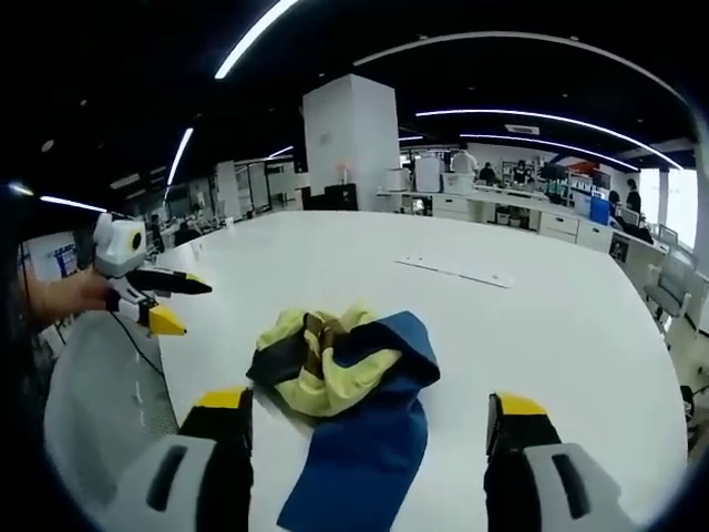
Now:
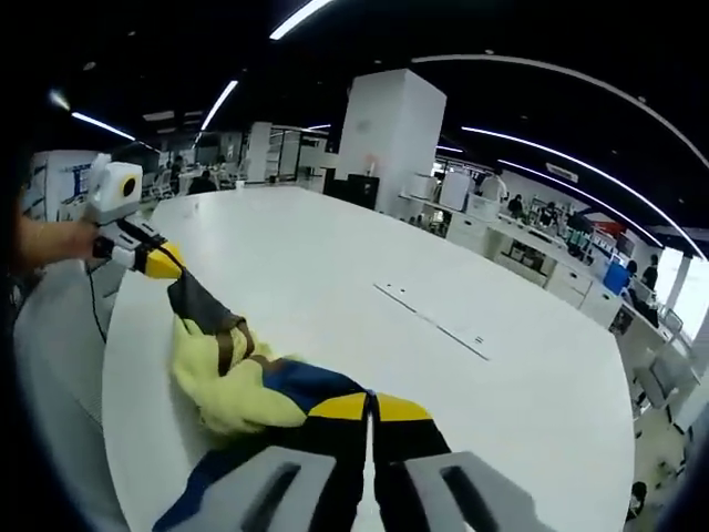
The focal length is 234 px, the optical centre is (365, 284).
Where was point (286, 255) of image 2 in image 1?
[307, 260]
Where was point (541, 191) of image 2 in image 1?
[508, 152]
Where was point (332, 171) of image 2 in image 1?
[308, 189]
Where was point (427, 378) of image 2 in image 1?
[469, 309]
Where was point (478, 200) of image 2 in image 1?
[451, 177]
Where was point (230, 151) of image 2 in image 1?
[201, 198]
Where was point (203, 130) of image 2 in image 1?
[169, 184]
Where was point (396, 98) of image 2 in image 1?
[348, 104]
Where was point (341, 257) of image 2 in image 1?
[356, 249]
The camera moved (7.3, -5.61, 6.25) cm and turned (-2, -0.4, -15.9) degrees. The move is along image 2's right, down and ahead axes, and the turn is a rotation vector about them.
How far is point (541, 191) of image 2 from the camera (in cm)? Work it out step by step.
Same point in image 1: (508, 152)
Lens distortion: too large to triangulate
Depth ~ 408.0 cm
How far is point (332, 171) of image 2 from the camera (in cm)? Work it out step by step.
Same point in image 1: (308, 189)
Lens distortion: too large to triangulate
Depth ~ 320.9 cm
